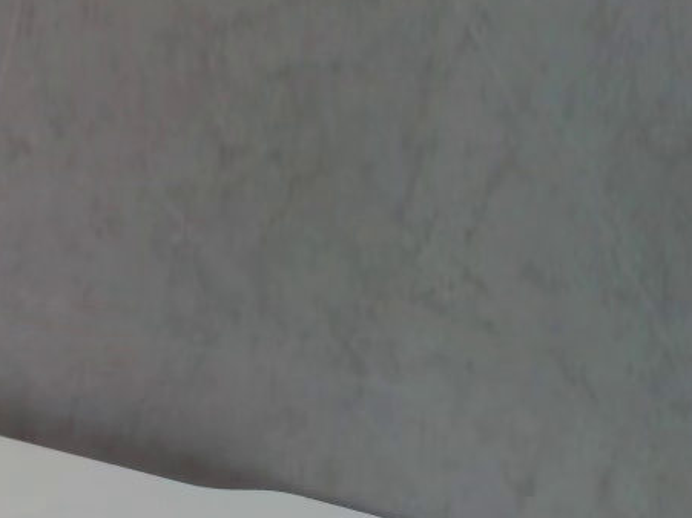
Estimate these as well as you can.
Q: Taking 27 cm as the threshold, is the grey wall @ (304, 186) beyond it from the camera?
A: yes
Q: Determine whether pixel (315, 216) is positioned at a distance of less than 100 cm from the camera.
A: yes
Q: Where along the depth axis is pixel (473, 247), counting from the camera?
A: 54.9 cm from the camera.
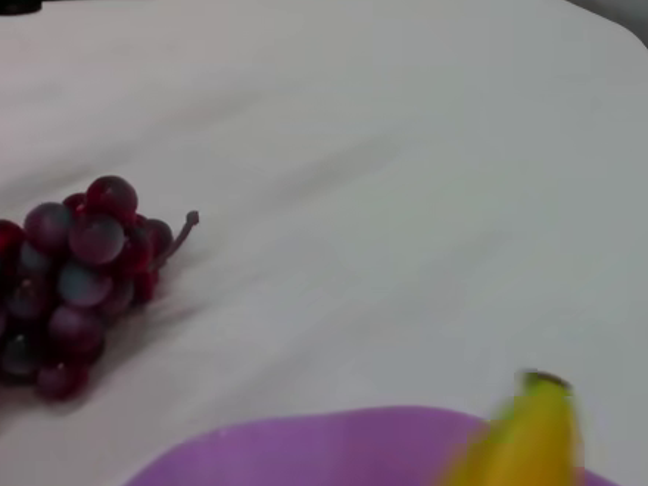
Q: Taking 30 cm as the threshold, is pixel (90, 389) beyond it from the camera?
A: yes
Q: Determine whether pixel (27, 121) is positioned at a distance of less than 40 cm from the camera.
A: no
Q: Where along the depth axis is pixel (134, 446), counting from the camera?
A: 33.3 cm from the camera.
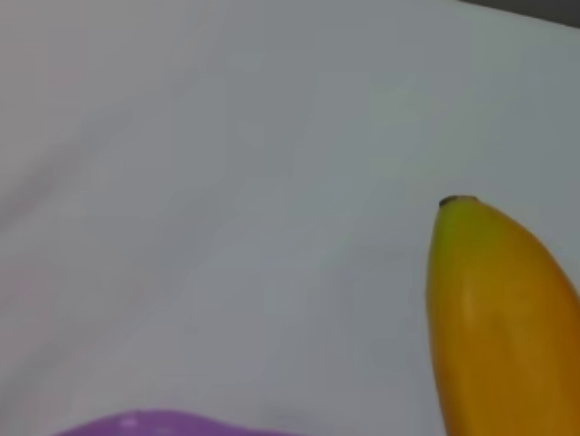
Q: Taking 110 cm as the threshold, is pixel (5, 169) beyond it from the camera?
A: no
Q: Determine whether pixel (17, 403) is positioned at a distance of less than 90 cm from the camera.
A: yes
Q: Where along the depth axis is pixel (408, 159), counting from the camera?
A: 48.3 cm from the camera.
